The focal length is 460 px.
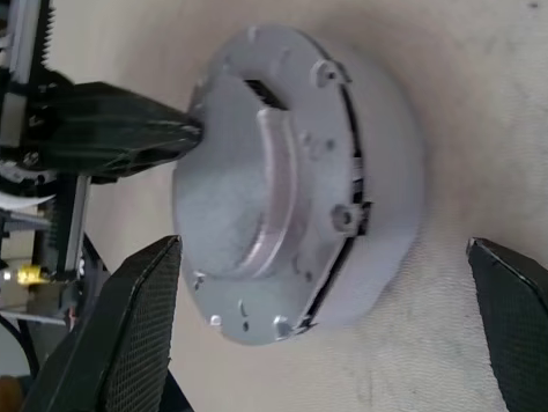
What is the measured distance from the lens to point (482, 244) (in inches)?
3.70

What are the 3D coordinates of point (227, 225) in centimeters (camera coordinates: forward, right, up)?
(12.6, -1.3, -0.5)

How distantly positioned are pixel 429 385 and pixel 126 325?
93 mm

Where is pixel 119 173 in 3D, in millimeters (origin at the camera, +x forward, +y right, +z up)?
(165, -56, 12)

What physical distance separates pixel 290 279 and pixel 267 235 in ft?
0.044

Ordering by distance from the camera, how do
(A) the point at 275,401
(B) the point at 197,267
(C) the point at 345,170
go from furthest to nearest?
(A) the point at 275,401, (B) the point at 197,267, (C) the point at 345,170

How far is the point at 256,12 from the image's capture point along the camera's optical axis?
0.647 feet

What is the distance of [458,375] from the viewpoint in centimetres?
12.1

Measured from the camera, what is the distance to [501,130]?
11.3 centimetres

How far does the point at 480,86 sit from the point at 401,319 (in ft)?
0.226

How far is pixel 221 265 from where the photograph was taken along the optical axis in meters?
0.128

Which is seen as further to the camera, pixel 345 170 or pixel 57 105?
pixel 57 105

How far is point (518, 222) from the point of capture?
0.361 feet

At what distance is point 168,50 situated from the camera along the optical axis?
0.261 m

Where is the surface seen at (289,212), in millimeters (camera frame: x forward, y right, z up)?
(114, 4, -1)

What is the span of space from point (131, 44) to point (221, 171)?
0.698 feet

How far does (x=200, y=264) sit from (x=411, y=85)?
0.082 meters

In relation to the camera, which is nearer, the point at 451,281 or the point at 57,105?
the point at 451,281

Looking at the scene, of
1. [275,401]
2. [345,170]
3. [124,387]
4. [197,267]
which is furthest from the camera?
[275,401]

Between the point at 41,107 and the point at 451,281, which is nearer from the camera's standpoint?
the point at 451,281

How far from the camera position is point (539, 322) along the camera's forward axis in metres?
0.075

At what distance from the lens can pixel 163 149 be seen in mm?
147

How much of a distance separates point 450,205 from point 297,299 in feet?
0.158
